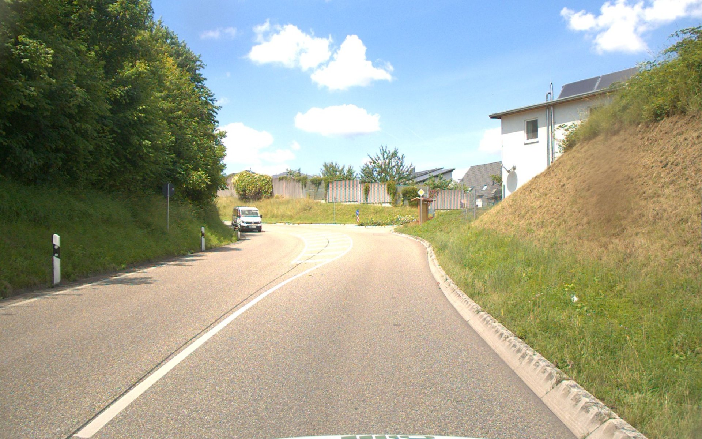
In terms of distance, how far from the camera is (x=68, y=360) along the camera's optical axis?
6.10 metres

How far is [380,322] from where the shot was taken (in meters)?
8.68

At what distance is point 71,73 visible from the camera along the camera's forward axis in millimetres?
16688

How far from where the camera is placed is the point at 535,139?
1255 inches

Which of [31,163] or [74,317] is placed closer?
[74,317]

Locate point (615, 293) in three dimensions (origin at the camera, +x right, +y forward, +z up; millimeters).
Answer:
(3377, 7694, -961)

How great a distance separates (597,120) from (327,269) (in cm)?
954

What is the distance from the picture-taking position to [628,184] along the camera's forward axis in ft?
40.9

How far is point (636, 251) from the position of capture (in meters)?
8.94

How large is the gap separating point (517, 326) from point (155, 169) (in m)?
24.5

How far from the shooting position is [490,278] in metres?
11.2

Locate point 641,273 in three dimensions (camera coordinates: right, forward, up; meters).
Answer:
(3.83, 7.95, -0.74)

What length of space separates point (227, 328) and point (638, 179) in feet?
29.5

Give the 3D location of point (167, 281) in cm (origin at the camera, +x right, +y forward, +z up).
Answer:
(-431, 1343, -143)

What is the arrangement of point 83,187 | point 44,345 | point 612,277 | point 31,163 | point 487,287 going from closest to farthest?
point 44,345 < point 612,277 < point 487,287 < point 31,163 < point 83,187

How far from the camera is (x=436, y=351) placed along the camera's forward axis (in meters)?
6.98

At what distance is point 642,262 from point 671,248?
16.4 inches

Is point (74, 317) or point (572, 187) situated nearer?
point (74, 317)

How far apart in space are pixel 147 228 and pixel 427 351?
1966cm

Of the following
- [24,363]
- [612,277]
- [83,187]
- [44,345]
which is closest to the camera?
[24,363]

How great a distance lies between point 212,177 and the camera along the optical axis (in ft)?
130

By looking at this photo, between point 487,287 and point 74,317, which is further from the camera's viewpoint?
point 487,287

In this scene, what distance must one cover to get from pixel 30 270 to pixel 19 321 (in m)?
5.39
